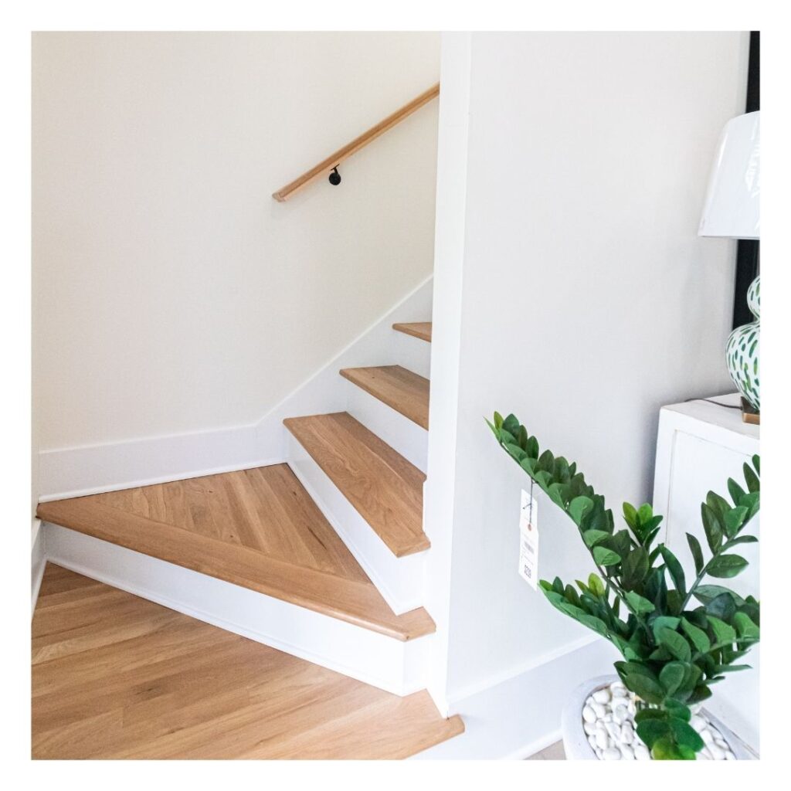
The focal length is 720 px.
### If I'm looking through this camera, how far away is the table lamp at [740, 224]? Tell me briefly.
It's roughly 1.39m from the lens.

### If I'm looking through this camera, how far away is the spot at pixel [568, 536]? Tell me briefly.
It's roughly 1.67m from the lens.

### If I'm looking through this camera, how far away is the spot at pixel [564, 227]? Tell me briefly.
It's roughly 1.51m from the lens.

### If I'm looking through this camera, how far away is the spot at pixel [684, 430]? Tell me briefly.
It's roughly 1.60m from the lens.

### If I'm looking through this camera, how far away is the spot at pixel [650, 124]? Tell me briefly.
It's roughly 1.55m from the lens.

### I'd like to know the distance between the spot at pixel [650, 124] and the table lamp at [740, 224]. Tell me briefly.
Around 0.32m.

